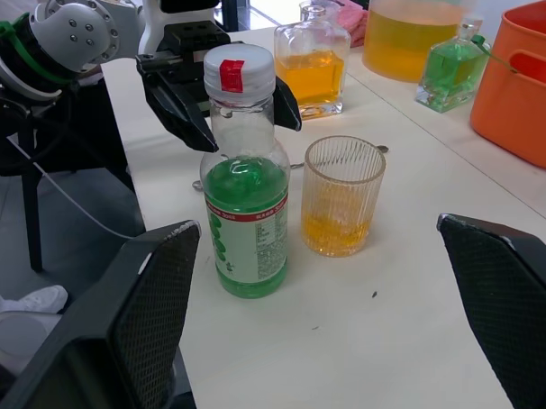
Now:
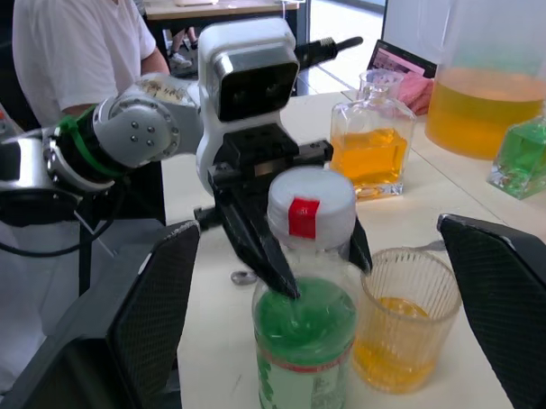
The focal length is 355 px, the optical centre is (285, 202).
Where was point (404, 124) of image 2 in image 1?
[341, 45]
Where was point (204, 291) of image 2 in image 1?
[168, 198]
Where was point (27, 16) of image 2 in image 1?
out of view
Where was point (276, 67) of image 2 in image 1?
out of view
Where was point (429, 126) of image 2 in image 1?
[365, 55]
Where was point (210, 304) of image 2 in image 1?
[175, 207]
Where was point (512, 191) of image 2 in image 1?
[435, 107]
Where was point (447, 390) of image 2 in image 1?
[378, 251]
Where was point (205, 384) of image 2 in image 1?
hidden
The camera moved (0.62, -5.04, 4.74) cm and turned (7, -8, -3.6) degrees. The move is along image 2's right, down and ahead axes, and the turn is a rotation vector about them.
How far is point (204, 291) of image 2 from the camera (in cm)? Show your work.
Match in image 1: (168, 198)
Lens distortion: small
Corrected for the turn = (168, 198) rotated by (-7, 8, 3.6) degrees = (220, 235)
Disparity in y = 235 - 291 = -56 px
Pixels from centre = 235 - 202 = 33 px
Depth = (focal length × move down - pixels from centre × move ahead) / disparity = (355 × (-5.04) - 33 × 4.74) / (-56) = (-1789.2 - 156.42) / (-56) = -1945.62 / (-56) = 34.7 cm
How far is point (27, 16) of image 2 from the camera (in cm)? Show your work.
Match in image 1: out of view, so can't triangulate
Depth by eye ≈ 76.0 cm
